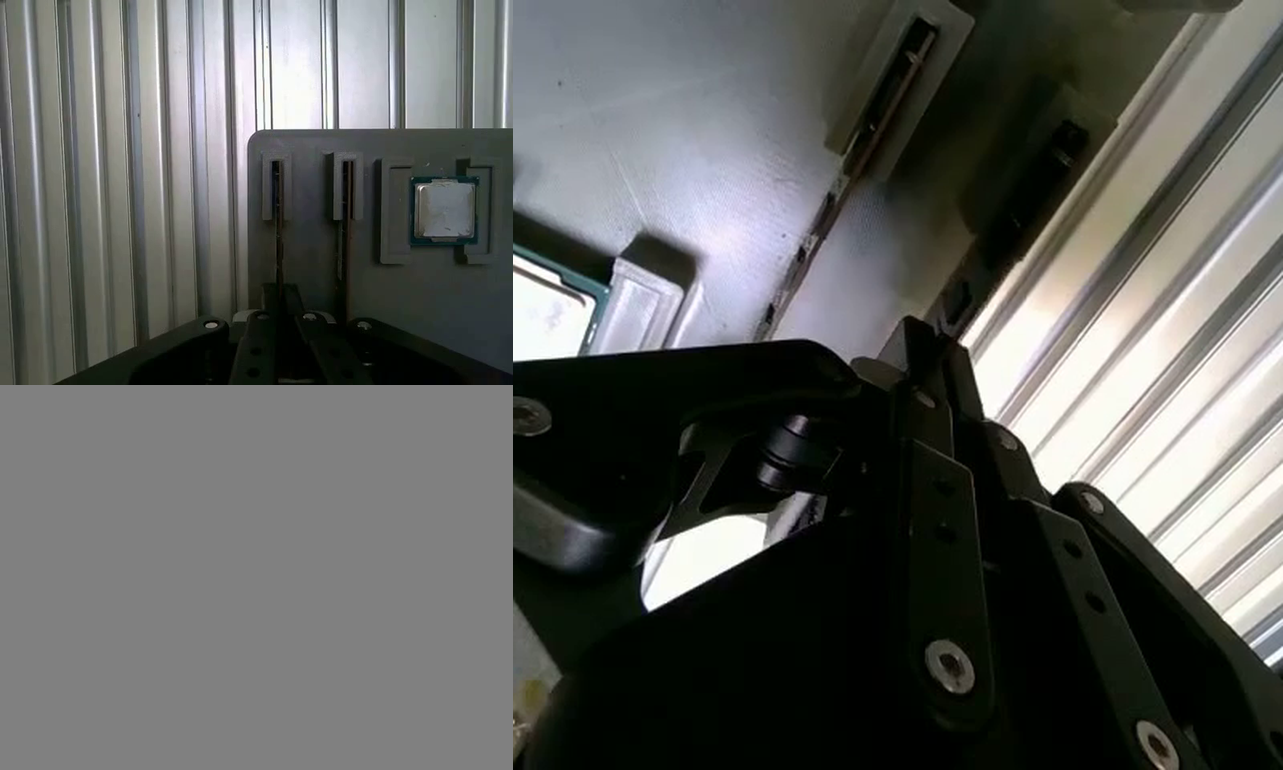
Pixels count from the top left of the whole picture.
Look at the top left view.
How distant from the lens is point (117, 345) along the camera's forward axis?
0.197 meters

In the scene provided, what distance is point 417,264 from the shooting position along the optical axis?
0.593 feet

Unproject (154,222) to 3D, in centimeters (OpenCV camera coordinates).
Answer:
(-6.2, 1.7, 19.2)

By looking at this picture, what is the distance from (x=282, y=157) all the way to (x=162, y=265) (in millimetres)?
99

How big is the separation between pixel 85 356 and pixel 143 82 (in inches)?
6.86

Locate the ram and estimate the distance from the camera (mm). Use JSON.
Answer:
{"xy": [279, 232], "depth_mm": 175}

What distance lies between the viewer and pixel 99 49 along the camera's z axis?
0.189 m

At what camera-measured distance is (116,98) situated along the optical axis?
7.45 inches

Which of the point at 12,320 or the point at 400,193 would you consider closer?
the point at 400,193

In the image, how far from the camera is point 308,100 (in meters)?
0.185

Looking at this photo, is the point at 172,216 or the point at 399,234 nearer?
the point at 399,234

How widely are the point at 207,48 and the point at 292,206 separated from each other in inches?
4.18

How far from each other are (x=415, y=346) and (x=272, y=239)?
0.101m

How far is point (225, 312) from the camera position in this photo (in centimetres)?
19.3

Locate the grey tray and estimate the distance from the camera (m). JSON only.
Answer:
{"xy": [385, 308], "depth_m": 0.182}

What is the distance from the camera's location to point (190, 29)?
0.187 m

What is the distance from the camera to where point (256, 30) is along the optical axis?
0.185 metres

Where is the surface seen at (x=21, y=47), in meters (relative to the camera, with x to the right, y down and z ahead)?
(-0.143, -0.090, 0.190)
